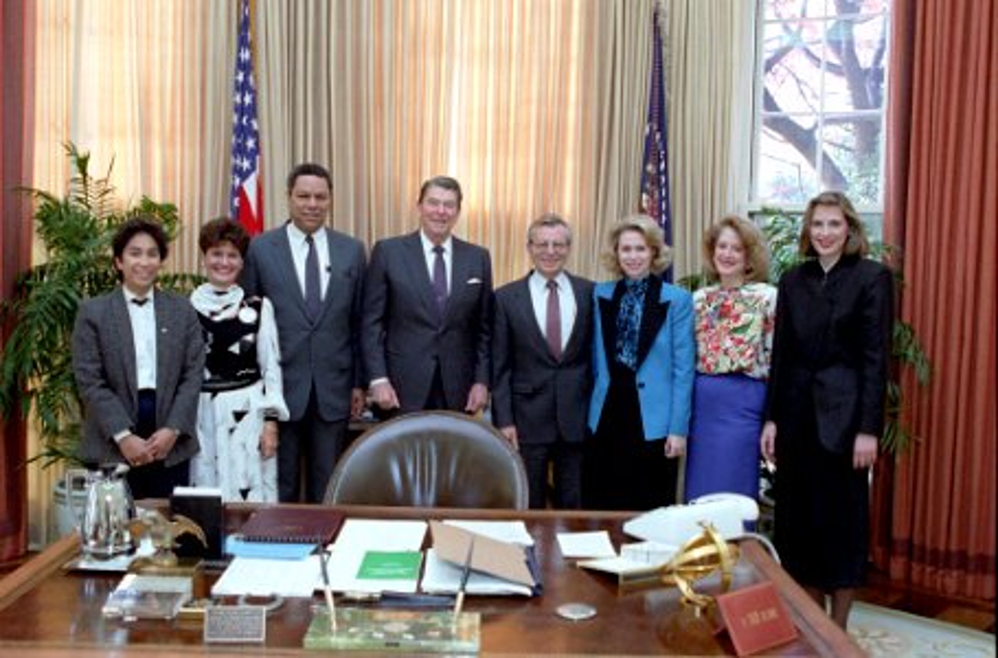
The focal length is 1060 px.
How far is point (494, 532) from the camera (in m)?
2.021
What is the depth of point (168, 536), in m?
1.702
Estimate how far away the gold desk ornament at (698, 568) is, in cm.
161.0
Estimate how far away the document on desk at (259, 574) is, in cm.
167.7
